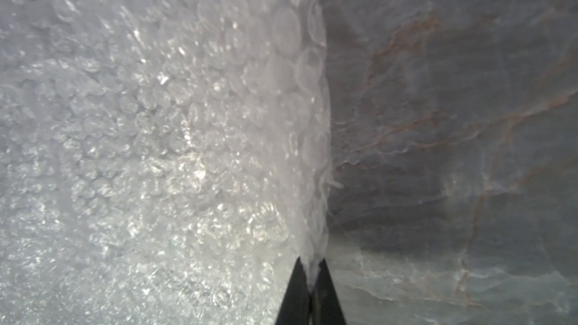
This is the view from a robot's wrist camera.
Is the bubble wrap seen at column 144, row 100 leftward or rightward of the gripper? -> Left.
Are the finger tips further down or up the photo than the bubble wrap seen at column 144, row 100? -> In the photo, the finger tips appear further down.
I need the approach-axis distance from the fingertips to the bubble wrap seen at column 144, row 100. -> About 3.2 centimetres along the axis.
